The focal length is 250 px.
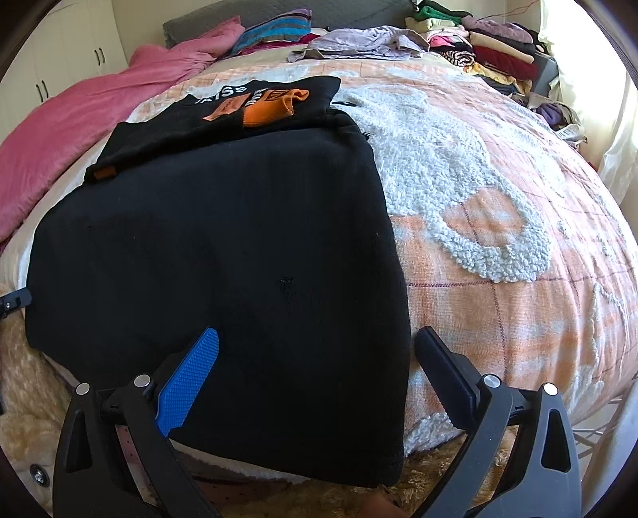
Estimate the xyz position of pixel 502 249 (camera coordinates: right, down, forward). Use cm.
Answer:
(10.7, -0.7, 11.2)

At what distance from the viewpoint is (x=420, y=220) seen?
131 mm

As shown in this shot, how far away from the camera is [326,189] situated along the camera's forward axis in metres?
0.135

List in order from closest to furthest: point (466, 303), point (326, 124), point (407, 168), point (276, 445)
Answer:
point (276, 445)
point (466, 303)
point (407, 168)
point (326, 124)

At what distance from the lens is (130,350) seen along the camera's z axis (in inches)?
3.96

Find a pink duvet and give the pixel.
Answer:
[100, 116]

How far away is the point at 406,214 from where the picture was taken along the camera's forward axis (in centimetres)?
13.4

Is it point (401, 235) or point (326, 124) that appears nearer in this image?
point (401, 235)

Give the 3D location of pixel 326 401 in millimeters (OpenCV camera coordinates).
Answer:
(4, 55, 85)

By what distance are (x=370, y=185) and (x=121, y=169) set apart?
0.286 meters

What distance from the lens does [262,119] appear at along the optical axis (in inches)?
7.89

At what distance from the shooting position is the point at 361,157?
0.474 ft

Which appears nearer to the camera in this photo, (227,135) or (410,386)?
(410,386)

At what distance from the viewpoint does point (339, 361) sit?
0.307 ft

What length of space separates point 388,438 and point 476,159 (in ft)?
0.657

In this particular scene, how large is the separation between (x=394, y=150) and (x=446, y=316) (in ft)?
0.418

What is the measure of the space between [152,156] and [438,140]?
285 millimetres

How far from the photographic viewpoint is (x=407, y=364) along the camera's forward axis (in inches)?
3.51
